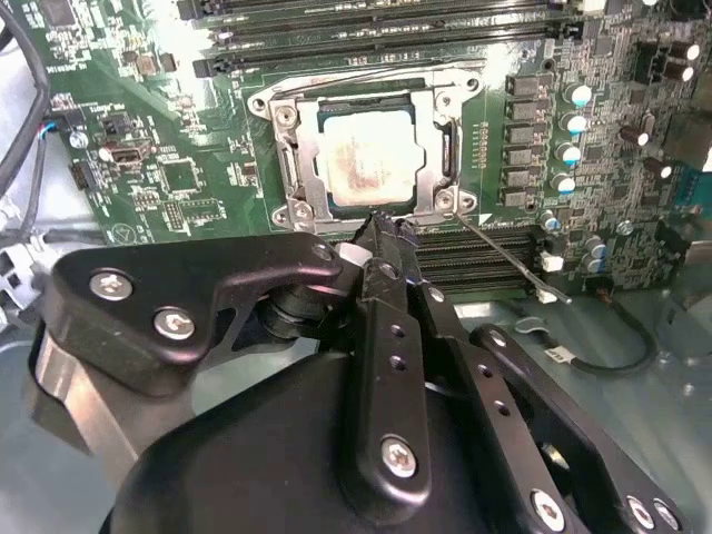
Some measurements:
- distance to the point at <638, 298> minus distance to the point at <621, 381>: 4.0 centimeters
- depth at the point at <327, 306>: 11.0 centimeters
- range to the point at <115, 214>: 22.5 centimeters
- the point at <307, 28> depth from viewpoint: 17.7 centimeters
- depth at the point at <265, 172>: 21.2 centimeters
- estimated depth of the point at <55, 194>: 23.4 centimeters
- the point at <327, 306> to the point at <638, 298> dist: 20.8 centimeters
